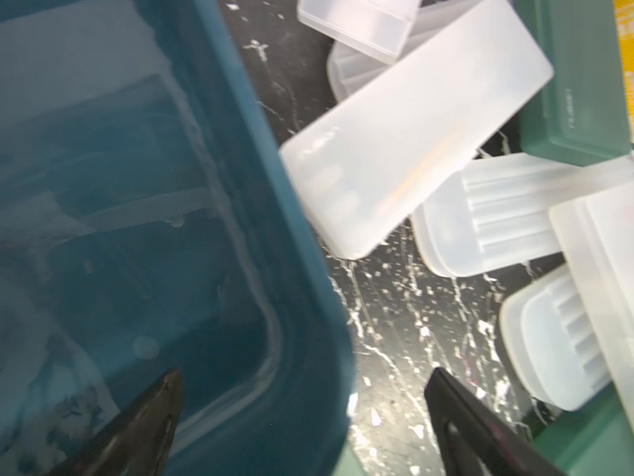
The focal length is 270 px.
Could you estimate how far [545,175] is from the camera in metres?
0.219

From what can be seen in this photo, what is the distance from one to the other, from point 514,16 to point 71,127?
11.23 inches

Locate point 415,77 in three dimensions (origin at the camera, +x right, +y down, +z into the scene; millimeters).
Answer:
(59, -91, 160)

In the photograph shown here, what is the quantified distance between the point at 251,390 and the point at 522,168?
0.798ft

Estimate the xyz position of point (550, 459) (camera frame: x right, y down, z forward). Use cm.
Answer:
(15.8, 14.1, 19.0)

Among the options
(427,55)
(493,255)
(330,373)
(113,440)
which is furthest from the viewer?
(493,255)

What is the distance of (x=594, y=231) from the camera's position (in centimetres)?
18.2

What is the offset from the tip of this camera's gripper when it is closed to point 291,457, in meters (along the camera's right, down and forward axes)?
(-0.006, 0.028, 0.004)

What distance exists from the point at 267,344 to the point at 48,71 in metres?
0.195

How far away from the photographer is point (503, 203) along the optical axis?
0.665 ft

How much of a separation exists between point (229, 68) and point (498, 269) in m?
0.223

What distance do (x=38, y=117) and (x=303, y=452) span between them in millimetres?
208

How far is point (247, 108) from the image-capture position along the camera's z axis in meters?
0.099

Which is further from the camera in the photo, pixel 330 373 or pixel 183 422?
pixel 183 422

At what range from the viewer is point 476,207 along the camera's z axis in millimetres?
194

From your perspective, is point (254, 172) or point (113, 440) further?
point (254, 172)

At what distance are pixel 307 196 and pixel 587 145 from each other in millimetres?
203

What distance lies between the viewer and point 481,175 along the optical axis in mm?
198

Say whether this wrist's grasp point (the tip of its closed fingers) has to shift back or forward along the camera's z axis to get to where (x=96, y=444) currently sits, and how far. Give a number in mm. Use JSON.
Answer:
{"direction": "back", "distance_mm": 35}

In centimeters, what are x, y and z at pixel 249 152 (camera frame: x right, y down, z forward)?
(-2.8, -3.3, 10.7)

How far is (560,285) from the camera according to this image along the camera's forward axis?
206 millimetres

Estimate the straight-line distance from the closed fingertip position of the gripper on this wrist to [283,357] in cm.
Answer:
6.3

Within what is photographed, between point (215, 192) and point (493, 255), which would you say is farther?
point (493, 255)

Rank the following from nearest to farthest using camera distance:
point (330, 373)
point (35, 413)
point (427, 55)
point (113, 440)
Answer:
1. point (113, 440)
2. point (330, 373)
3. point (35, 413)
4. point (427, 55)

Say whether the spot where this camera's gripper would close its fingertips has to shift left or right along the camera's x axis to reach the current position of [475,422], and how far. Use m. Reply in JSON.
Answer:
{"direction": "right", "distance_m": 0.047}

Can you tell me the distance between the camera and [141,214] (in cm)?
14.9

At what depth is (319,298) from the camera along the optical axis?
98 mm
